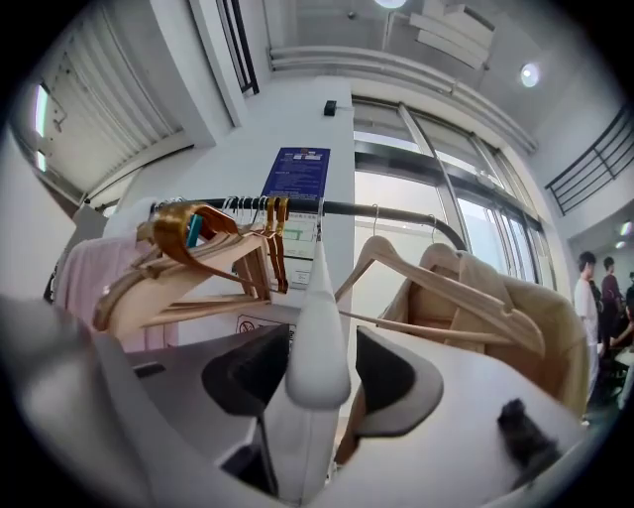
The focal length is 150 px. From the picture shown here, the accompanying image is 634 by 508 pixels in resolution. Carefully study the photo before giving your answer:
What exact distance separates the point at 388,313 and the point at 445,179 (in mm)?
1532

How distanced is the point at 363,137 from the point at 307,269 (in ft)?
6.355

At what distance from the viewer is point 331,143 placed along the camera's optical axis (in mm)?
816

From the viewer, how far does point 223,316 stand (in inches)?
20.95

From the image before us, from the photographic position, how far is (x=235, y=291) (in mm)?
541

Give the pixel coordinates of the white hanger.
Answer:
(319, 338)

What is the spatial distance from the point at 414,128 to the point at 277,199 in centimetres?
250.4

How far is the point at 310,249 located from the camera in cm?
57.7

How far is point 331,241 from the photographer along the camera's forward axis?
60.3 cm

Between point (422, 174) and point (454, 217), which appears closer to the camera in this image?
point (454, 217)

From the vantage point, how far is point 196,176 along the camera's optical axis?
79.5 centimetres

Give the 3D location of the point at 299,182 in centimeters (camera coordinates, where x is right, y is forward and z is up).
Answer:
(-9.2, 69.0, 35.0)

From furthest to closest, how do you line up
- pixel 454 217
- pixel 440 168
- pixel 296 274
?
pixel 440 168 → pixel 454 217 → pixel 296 274

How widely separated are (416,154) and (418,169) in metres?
0.189

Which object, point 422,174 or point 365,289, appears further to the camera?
point 422,174

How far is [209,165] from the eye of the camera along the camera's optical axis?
0.819m

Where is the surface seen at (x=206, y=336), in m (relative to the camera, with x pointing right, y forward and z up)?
(-0.478, 0.503, -0.357)

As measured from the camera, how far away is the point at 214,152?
2.858 feet
